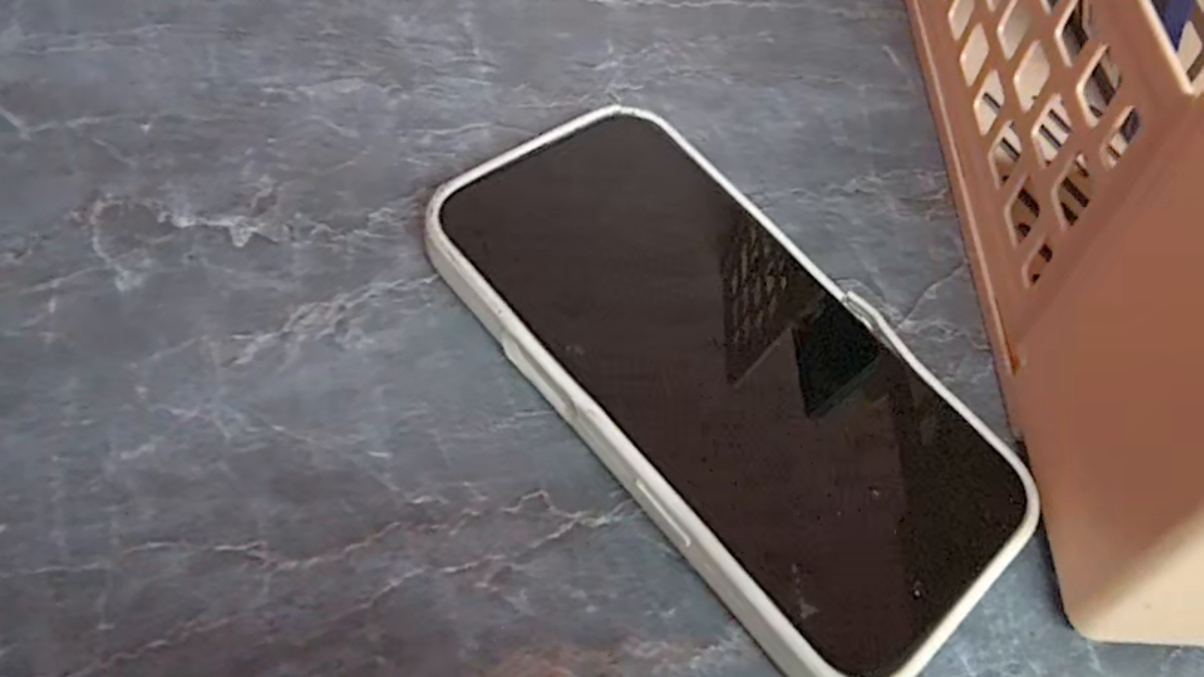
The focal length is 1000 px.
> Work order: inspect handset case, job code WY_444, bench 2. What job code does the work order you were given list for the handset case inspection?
The job code listed is WY_444.
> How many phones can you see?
One
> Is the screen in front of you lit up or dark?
Dark
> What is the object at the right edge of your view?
It is a brownish-pink plastic basket with a lattice of holes in its side.
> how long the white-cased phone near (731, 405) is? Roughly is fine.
154 mm
